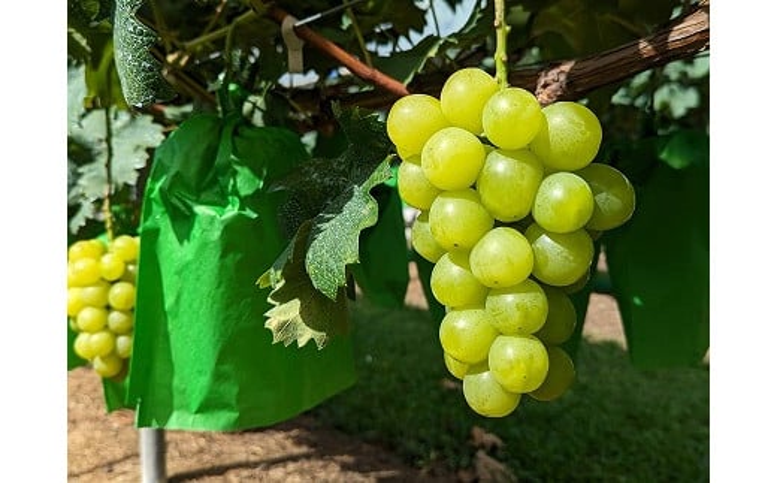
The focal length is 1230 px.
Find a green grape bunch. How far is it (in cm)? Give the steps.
Location: (505, 229)
Edge pixels: (487, 74), (517, 405)
Size in the image = √((517 − 487)² + (405 − 74)²) = 332 px
Physical size ≈ 17.9 cm
Distance = focal length × physical size / size in the image = 1230 × 17.9 / 332 = 66.3 cm
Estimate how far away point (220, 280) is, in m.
0.85
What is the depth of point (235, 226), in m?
0.85
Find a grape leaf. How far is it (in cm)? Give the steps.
Location: (324, 231)
Edge pixels: (289, 341), (363, 111)
Size in the image = √((363 − 289)² + (341 − 111)²) = 242 px
Physical size ≈ 15.0 cm
Distance = focal length × physical size / size in the image = 1230 × 15.0 / 242 = 76.2 cm
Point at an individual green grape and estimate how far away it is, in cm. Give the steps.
Location: (510, 183)
Edge pixels: (499, 220), (519, 150)
Size in the image = √((519 − 499)² + (220 − 150)²) = 73 px
Physical size ≈ 3.9 cm
Distance = focal length × physical size / size in the image = 1230 × 3.9 / 73 = 65.7 cm
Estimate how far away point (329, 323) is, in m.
0.77
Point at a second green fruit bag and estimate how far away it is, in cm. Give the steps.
Location: (218, 287)
Edge pixels: (209, 114), (227, 428)
Size in the image = √((227 − 209)² + (428 − 114)²) = 315 px
Physical size ≈ 22.0 cm
Distance = focal length × physical size / size in the image = 1230 × 22.0 / 315 = 85.9 cm
